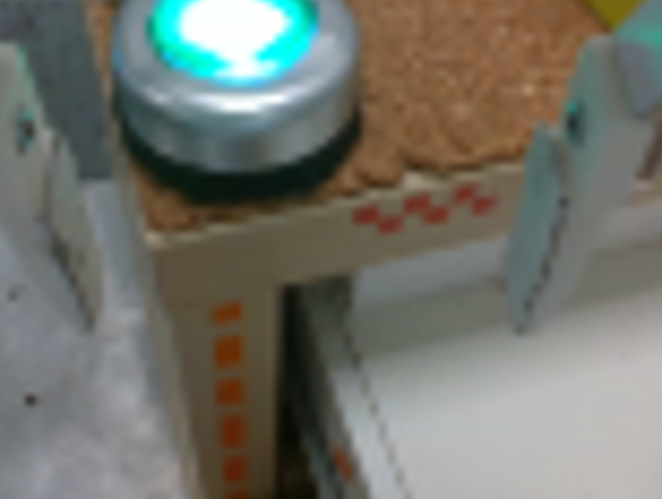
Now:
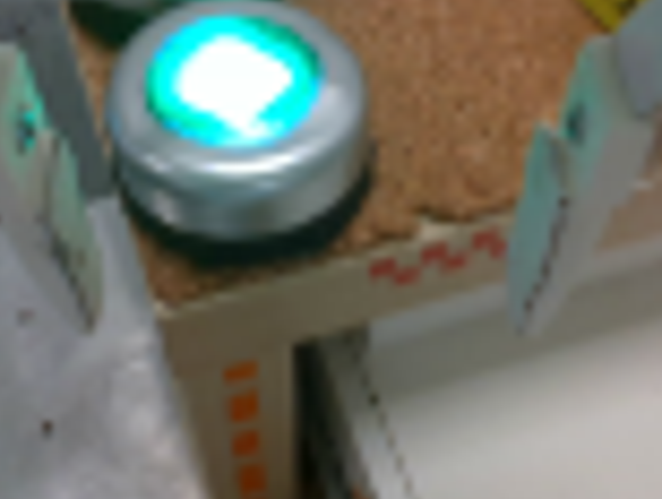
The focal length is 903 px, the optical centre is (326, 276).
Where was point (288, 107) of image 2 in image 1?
[285, 49]
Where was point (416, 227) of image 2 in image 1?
[401, 177]
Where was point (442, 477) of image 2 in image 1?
[416, 432]
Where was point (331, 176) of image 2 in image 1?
[321, 117]
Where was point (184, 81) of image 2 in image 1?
[186, 21]
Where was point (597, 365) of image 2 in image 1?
[570, 336]
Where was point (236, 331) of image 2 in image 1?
[225, 268]
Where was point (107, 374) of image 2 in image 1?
[95, 350]
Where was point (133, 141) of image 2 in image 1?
[133, 72]
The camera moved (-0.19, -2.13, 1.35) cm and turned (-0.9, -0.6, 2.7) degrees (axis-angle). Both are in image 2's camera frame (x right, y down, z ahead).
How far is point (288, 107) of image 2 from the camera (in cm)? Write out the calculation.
In image 1: (285, 49)
Lens distortion: small
With the camera's turn undone = (285, 49) rotated by (0.9, 0.6, -2.7) degrees = (283, 36)
Parallax in y = 36 - 107 = -71 px
Pixels from centre = 36 - 276 = -240 px
Depth = (focal length × move down - pixels from centre × move ahead) / parallax = (903 × (-2.13) - (-240) × 1.35) / (-71) = (-1923.39 - (-324)) / (-71) = -1599.39 / (-71) = 22.5 cm
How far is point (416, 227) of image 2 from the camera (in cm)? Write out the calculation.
In image 1: (401, 177)
Lens distortion: small
With the camera's turn undone = (401, 177) rotated by (0.9, 0.6, -2.7) degrees = (406, 159)
Parallax in y = 159 - 227 = -68 px
Pixels from centre = 159 - 276 = -117 px
Depth = (focal length × move down - pixels from centre × move ahead) / parallax = (903 × (-2.13) - (-117) × 1.35) / (-68) = (-1923.39 - (-157.95)) / (-68) = -1765.44 / (-68) = 26.0 cm
